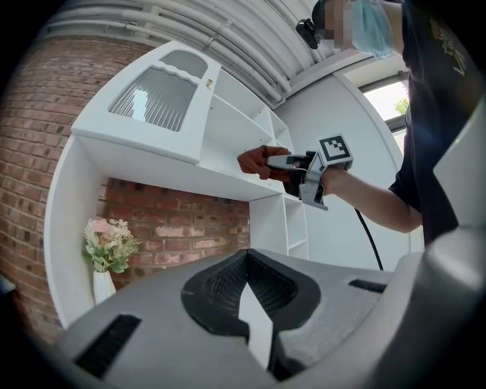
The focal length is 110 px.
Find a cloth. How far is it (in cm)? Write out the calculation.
Position in the image: (254, 162)
Opposite edges: (262, 179), (264, 146)
Span in pixels = √((264 - 262)² + (179 - 146)²) = 33 px
Physical span ≈ 8.7 cm
Depth = focal length × physical span / span in pixels = 110 × 8.7 / 33 = 29.0 cm
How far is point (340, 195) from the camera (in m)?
0.187
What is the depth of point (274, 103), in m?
1.225
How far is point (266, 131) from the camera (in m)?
0.647
